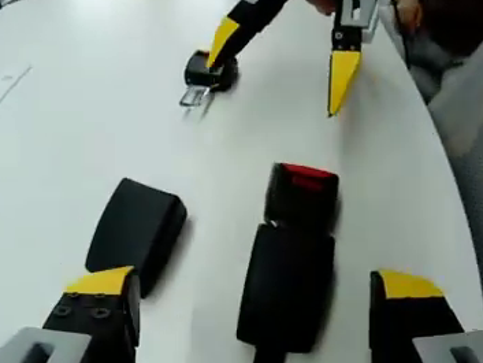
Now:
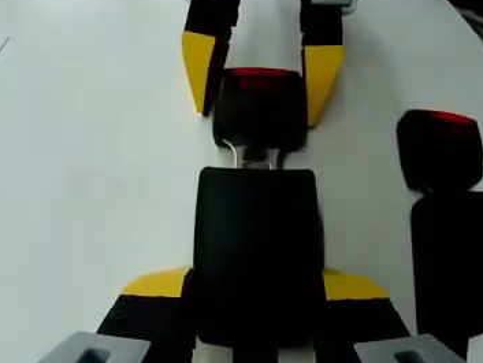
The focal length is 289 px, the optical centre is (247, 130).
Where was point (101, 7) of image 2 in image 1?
[103, 55]
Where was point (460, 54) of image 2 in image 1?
[386, 113]
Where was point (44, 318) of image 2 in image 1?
[15, 255]
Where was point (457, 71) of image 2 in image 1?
[372, 130]
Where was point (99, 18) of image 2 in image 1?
[99, 64]
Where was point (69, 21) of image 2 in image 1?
[78, 62]
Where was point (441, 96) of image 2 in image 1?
[339, 152]
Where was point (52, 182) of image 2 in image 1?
[43, 175]
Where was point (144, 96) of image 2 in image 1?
[110, 130]
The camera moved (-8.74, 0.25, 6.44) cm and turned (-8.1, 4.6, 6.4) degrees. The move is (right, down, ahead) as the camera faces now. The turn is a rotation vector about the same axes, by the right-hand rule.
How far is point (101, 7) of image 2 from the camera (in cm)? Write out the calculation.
Same point in image 1: (103, 55)
Lens distortion: too large to triangulate
Depth by eye ≈ 26.4 cm
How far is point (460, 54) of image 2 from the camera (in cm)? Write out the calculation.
Same point in image 1: (386, 113)
Lens distortion: too large to triangulate
Depth by eye ≈ 21.6 cm
